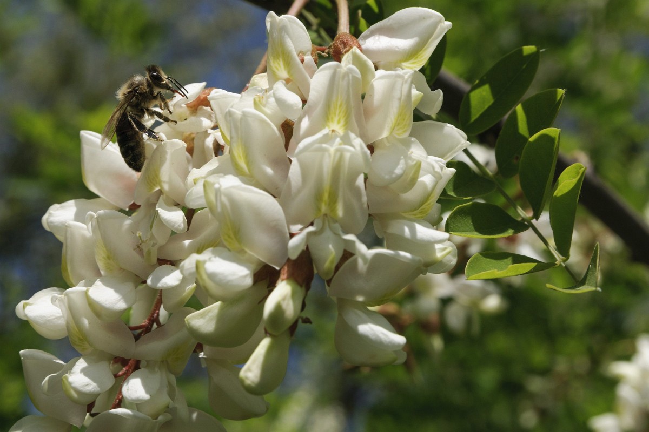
**Question:** please estimate depth for the unopened flower bud seen at (228, 318)
(in centimeters)
**Answer:** About 12cm.

**Question:** Looking at this photo, what's the depth of the point at (423, 195)? (in centimeters)
**Answer:** About 12cm.

**Question:** What depth would a depth sensor at the camera report for the white flower seen at (403, 38)? (in centimeters)
**Answer:** About 13cm.

**Question:** i need the depth for the green leaflet seen at (565, 207)
(in centimeters)
**Answer:** About 13cm.

**Question:** distance from camera to the point at (343, 166)? (in centimeters)
**Answer:** About 12cm.

**Question:** Report the depth value at the point at (424, 246). (in centimeters)
**Answer:** About 12cm.

